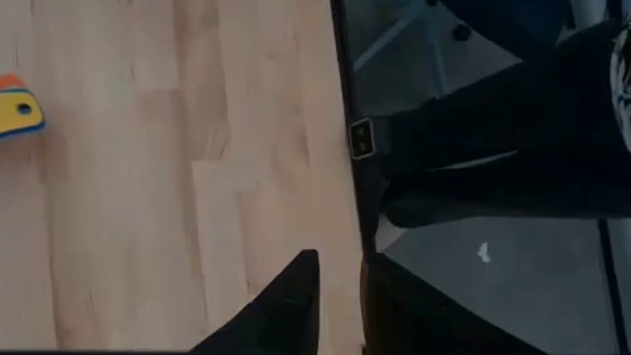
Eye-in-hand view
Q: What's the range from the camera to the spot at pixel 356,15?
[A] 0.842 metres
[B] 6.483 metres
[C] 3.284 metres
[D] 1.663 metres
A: D
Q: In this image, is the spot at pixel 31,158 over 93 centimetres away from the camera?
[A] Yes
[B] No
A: B
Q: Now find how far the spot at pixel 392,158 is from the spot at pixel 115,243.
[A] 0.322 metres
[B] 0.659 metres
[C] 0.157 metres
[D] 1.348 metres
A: A
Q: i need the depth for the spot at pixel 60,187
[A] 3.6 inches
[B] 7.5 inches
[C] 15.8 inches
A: C
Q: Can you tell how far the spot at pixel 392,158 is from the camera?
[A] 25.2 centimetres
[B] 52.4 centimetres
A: B
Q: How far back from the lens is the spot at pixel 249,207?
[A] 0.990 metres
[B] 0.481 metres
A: B
